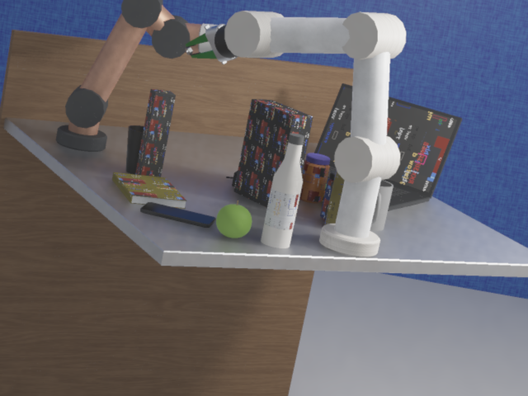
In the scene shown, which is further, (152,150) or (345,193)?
(152,150)

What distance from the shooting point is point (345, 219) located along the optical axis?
2.96m

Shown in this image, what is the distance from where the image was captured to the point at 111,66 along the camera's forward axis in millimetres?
3354

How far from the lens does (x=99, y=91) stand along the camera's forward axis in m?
3.37

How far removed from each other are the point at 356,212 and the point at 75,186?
637mm

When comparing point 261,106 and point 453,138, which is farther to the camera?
point 453,138

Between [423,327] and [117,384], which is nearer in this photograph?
[117,384]

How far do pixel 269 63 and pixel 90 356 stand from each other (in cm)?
93.6

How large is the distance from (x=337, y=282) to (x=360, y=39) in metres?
2.89

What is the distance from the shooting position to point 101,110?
336.4 centimetres

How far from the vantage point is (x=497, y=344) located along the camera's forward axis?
209.54 inches

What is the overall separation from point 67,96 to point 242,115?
50.9 centimetres

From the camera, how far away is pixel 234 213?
2.87m

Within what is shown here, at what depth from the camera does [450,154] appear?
19.117 feet

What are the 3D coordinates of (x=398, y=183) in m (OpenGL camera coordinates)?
(0.343, 0.037, -3.622)

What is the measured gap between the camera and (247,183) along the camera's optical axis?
3248 mm

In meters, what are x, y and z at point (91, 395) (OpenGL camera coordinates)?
(-0.475, -0.545, -3.932)
